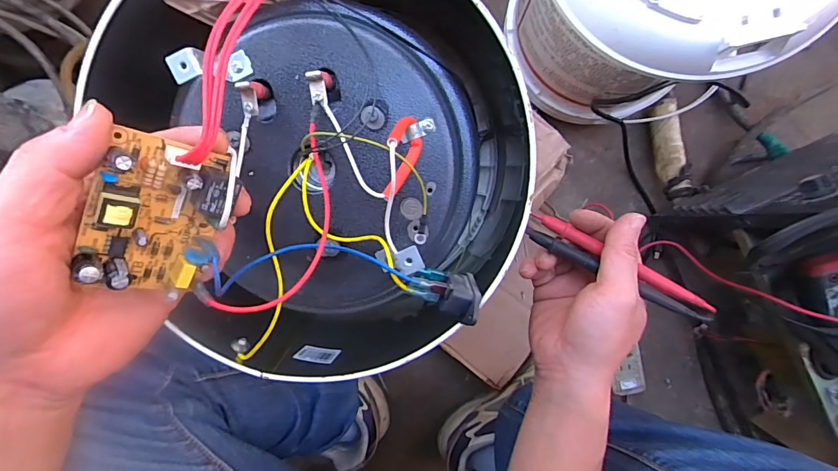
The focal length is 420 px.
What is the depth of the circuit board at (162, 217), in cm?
19.0
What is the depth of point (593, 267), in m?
0.297
